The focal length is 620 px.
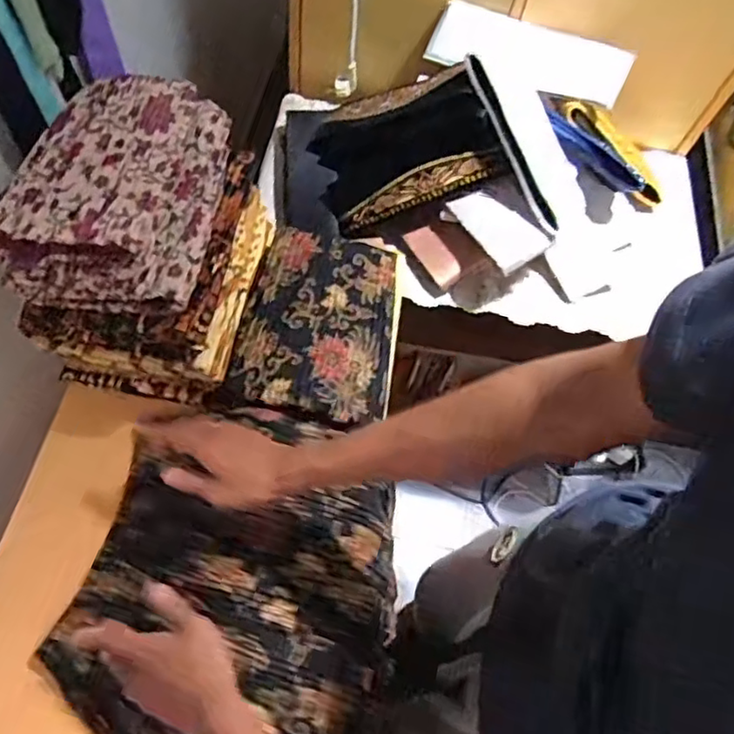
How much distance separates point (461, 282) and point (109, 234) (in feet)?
1.937

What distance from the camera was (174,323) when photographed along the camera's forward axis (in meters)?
0.608

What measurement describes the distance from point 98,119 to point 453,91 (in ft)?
1.577

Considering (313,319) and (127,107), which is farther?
(313,319)

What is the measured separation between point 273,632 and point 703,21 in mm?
1587

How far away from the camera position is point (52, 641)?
1.966 feet

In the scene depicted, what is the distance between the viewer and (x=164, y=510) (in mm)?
665

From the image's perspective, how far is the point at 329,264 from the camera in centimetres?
79.3

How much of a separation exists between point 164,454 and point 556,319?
62.1cm

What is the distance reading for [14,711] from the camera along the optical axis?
0.588m

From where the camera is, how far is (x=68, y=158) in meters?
0.562

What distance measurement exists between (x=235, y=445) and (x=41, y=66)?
1.643ft

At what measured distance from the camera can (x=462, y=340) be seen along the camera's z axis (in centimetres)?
100.6

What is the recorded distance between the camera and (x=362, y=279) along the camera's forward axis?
79.6 centimetres

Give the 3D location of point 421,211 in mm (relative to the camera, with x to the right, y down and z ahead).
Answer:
(81, -234, 930)

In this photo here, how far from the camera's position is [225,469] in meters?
0.579

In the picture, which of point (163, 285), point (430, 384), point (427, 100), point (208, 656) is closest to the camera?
point (208, 656)

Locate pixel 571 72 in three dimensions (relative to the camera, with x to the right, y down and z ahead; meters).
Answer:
(0.321, -0.466, 0.989)

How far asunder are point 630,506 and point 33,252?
554 mm

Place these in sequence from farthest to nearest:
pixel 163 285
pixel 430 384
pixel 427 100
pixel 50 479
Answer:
pixel 430 384 → pixel 427 100 → pixel 50 479 → pixel 163 285

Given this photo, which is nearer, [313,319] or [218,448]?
[218,448]

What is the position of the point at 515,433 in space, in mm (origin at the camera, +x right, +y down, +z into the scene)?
(103, 45, 459)

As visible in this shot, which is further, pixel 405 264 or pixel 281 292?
pixel 405 264
